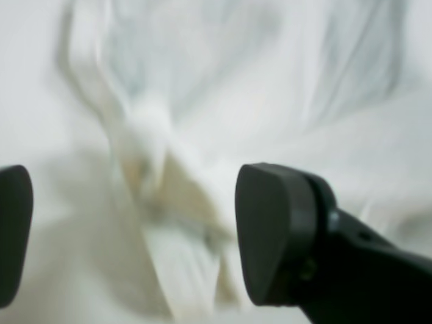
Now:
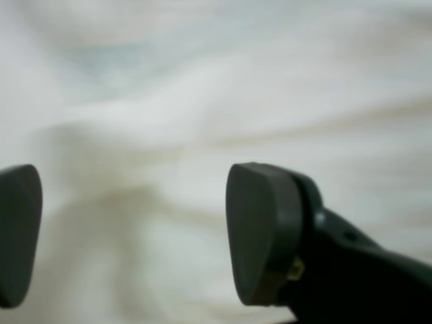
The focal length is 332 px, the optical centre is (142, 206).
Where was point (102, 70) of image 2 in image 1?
[101, 179]
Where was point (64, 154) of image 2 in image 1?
[57, 247]
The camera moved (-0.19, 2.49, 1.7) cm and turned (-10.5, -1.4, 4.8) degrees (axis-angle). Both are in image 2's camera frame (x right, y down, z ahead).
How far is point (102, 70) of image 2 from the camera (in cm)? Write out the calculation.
Same point in image 1: (101, 179)
Lens distortion: small
With the camera's turn undone = (101, 179) rotated by (10.5, 1.4, -4.8) degrees = (103, 120)
Shift in y = 120 - 70 = 50 px
Pixels from centre = 120 - 206 = -86 px
Depth = (focal length * move down - pixels from centre * move ahead) / shift = (332 * 2.49 - (-86) * 1.7) / 50 = (826.68 - (-146.2)) / 50 = 972.88 / 50 = 19.5 cm
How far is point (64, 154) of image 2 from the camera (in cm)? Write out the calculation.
Same point in image 1: (57, 247)
Lens distortion: small
With the camera's turn undone = (57, 247) rotated by (10.5, 1.4, -4.8) degrees = (67, 192)
Shift in y = 192 - 154 = 38 px
Pixels from centre = 192 - 206 = -14 px
Depth = (focal length * move down - pixels from centre * move ahead) / shift = (332 * 2.49 - (-14) * 1.7) / 38 = (826.68 - (-23.8)) / 38 = 850.48 / 38 = 22.4 cm
